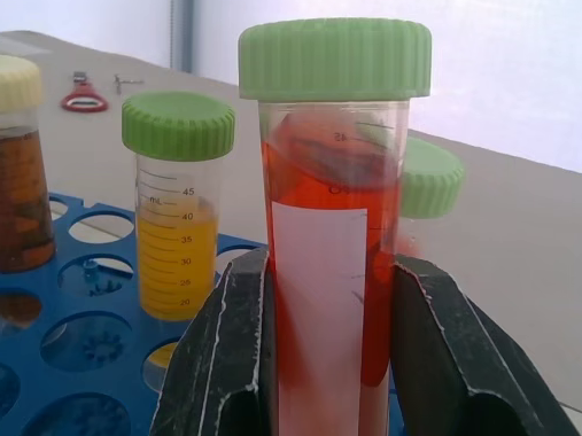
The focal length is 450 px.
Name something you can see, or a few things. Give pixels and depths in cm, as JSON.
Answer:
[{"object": "red tube", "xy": [331, 283], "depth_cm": 7.7}]

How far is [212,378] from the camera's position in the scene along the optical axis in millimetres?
58

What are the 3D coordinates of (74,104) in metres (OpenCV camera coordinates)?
(-0.220, -0.115, 0.455)

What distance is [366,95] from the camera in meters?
0.069

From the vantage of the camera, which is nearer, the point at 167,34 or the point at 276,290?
the point at 276,290

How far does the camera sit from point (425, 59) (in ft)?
0.241

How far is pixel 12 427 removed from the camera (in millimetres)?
107

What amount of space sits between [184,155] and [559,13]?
728mm

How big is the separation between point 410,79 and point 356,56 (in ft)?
0.034

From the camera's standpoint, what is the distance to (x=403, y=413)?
0.080m

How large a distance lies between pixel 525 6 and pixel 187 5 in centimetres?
59.3

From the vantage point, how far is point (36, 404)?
4.48 inches

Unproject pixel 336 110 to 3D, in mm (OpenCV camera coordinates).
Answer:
(7, -17, 70)

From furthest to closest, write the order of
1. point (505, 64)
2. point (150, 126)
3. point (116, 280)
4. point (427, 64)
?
point (505, 64) > point (116, 280) > point (150, 126) > point (427, 64)

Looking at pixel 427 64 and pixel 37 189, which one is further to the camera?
pixel 37 189

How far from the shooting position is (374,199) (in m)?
0.074

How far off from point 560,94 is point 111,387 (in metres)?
0.769

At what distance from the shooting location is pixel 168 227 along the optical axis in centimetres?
14.5
